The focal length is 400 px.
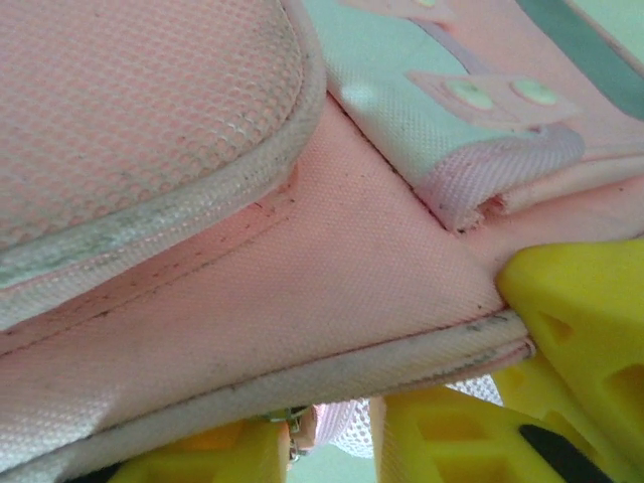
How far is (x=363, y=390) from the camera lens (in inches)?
2.44

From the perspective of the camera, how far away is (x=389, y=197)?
73 millimetres

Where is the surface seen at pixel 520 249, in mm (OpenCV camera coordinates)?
(39, 2, 77)

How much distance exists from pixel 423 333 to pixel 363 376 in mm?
12

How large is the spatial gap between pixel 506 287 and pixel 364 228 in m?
0.027

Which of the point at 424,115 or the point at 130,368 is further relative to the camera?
the point at 424,115

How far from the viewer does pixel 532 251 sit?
0.073m

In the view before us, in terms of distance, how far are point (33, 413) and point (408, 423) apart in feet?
0.182

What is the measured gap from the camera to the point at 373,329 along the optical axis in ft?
0.206

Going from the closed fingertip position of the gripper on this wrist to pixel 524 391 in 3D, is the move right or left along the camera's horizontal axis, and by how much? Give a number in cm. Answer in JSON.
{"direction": "right", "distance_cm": 3.6}

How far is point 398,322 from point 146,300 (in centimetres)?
4.0

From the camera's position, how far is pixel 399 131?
77 mm

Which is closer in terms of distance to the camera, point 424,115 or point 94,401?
point 94,401

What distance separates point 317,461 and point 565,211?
180 mm

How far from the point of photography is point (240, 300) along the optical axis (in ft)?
0.207

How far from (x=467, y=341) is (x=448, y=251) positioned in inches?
0.62

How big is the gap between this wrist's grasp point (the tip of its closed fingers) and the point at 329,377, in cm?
3.5

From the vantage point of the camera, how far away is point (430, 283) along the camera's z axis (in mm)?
67

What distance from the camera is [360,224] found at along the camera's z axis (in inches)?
2.78

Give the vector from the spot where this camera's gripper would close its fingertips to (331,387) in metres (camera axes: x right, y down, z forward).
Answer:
(0.000, -0.012, -0.032)

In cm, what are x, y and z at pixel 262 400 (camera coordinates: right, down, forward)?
(-0.9, 2.5, 6.0)

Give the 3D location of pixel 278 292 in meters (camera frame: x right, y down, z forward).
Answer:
(-0.007, 0.009, 0.065)

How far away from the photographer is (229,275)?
2.53 inches
